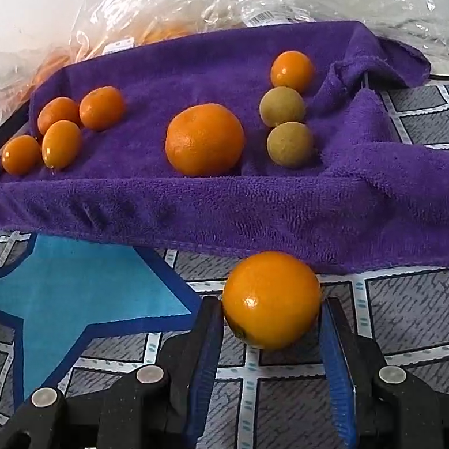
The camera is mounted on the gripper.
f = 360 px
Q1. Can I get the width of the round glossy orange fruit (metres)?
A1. 0.031 m

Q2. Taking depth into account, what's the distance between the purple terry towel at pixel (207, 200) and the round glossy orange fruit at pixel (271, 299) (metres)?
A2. 0.054 m

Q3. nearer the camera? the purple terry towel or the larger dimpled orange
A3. the purple terry towel

